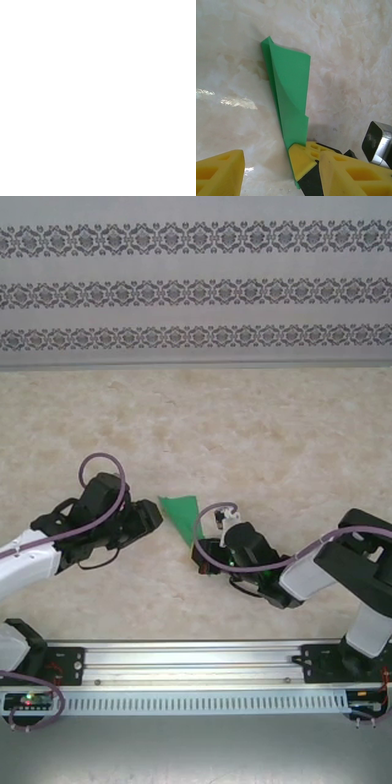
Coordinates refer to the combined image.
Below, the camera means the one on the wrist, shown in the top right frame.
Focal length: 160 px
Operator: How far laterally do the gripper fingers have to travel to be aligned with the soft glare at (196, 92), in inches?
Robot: Left 3.1 inches
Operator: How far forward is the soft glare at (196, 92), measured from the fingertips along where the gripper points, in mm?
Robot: 64 millimeters
